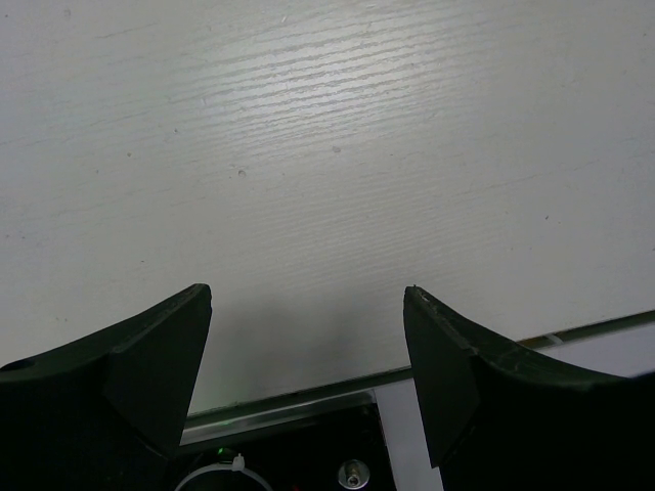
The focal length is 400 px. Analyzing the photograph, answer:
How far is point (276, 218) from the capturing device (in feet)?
0.74

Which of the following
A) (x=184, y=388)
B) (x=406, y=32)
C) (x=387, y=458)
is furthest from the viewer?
(x=387, y=458)

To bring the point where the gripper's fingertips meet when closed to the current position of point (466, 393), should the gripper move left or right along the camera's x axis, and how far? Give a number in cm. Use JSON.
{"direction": "right", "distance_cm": 3.6}

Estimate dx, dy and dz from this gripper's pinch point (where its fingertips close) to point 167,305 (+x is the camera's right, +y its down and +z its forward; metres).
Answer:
(-0.040, 0.000, -0.031)

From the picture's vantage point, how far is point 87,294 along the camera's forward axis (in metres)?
0.23

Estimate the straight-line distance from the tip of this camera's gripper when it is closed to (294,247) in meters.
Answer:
0.08

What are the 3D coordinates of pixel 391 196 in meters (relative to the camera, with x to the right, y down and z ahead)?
(0.040, -0.029, 0.224)

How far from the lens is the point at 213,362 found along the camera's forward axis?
0.779 feet

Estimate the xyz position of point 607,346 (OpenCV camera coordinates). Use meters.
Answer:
(0.170, 0.057, 0.234)

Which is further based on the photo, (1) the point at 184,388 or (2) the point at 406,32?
(2) the point at 406,32

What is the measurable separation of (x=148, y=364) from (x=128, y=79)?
17.9 centimetres

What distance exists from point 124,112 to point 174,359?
0.531ft

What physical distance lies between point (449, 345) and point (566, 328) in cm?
18.3

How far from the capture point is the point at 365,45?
0.21m

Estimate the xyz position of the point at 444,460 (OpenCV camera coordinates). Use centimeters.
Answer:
(3.1, 5.2, 9.9)

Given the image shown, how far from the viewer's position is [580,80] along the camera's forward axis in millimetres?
216

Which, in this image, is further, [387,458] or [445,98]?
[387,458]

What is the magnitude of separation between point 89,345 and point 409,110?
0.19 meters

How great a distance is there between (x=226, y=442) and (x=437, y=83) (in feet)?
0.79

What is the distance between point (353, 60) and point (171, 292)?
0.537 feet

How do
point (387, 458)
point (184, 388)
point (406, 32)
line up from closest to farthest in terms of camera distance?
1. point (184, 388)
2. point (406, 32)
3. point (387, 458)

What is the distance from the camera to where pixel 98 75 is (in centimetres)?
21.5

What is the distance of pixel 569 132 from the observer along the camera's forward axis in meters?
0.22

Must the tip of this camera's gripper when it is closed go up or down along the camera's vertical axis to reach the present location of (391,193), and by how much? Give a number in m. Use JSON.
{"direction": "up", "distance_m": 0.048}

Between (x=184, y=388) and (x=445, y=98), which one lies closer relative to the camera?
(x=184, y=388)

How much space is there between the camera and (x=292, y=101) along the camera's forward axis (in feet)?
0.71

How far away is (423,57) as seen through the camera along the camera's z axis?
8.42 inches
